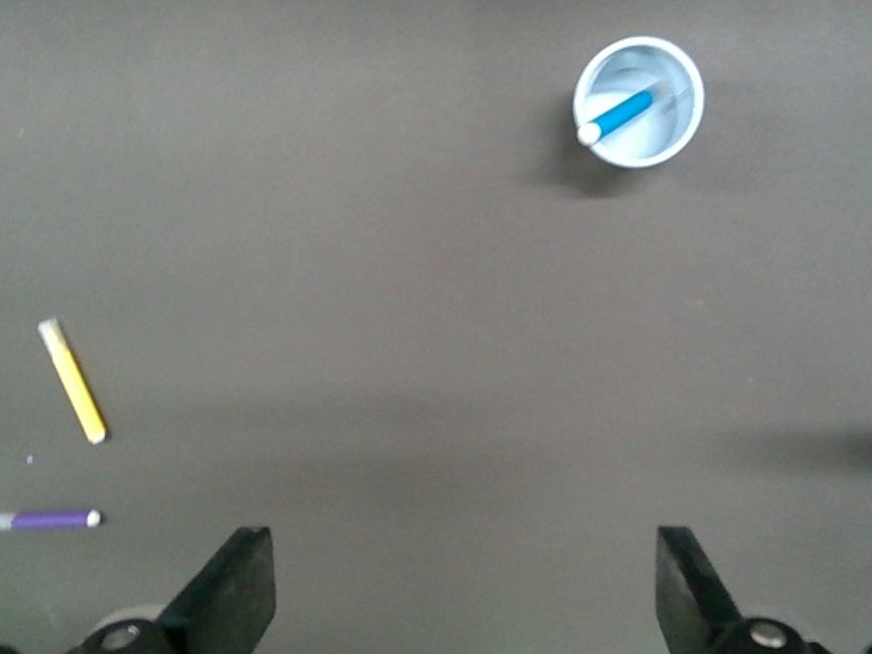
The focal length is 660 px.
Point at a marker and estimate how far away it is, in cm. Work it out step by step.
Pixel: (53, 335)
Endpoints: (45, 320), (101, 442)
Apparent span = √((101 - 45)² + (442 - 320)²) = 134 px
Real span ≈ 13.6 cm
Depth = focal length × real span / apparent span = 660 × 13.6 / 134 = 67.0 cm
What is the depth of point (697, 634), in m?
0.12
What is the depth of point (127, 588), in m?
0.72
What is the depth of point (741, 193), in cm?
56.6
